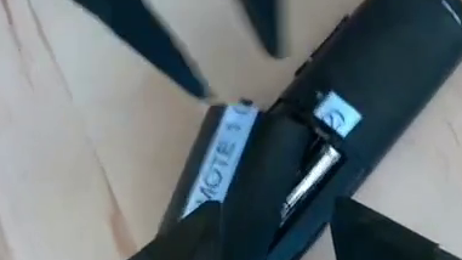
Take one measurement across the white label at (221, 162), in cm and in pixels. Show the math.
Actual span ≈ 1.0 cm
Edge pixels: (205, 156), (236, 169)
Span in pixels = √((236 − 205)² + (169 − 156)²) = 34 px
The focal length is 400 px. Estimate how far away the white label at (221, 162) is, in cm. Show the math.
Distance from the camera = focal length × actual span ÷ span in pixels = 400 × 1.0 ÷ 34 = 11.8 cm
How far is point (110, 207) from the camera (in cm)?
14.6
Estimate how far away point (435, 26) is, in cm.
12.6
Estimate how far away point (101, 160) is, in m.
0.150
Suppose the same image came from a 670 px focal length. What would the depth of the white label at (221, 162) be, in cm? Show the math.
Distance from the camera = focal length × actual span ÷ span in pixels = 670 × 1.0 ÷ 34 = 19.7 cm
